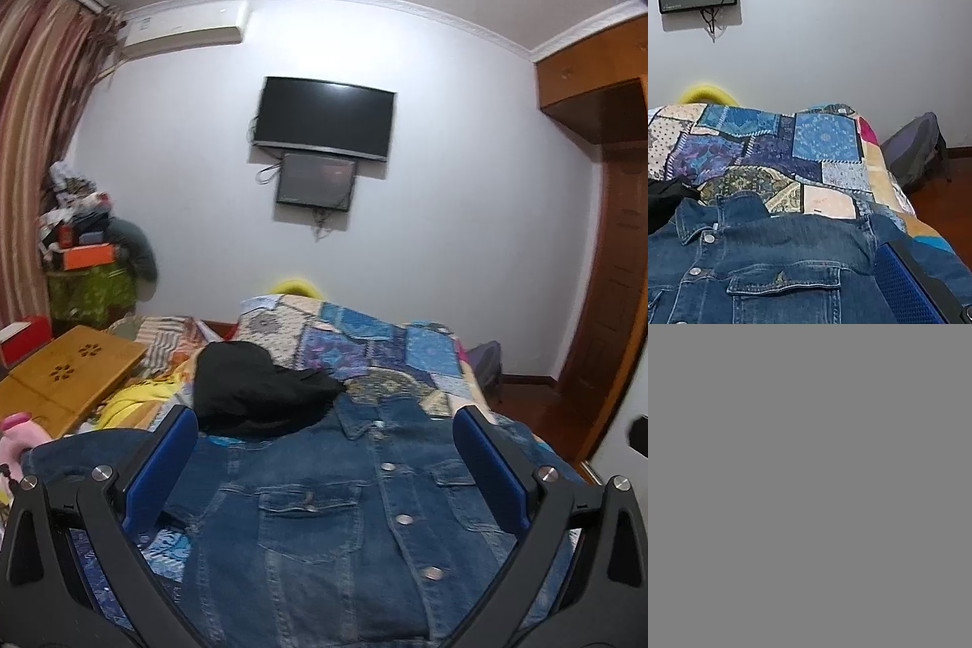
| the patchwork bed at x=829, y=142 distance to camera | 1.0 m. |
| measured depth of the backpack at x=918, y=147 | 1.7 m. |
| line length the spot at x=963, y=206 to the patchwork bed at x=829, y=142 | 1.1 m. |
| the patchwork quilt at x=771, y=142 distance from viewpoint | 0.9 m. |
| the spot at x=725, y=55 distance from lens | 1.6 m. |
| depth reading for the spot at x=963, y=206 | 1.6 m. |
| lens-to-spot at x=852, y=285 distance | 0.4 m. |
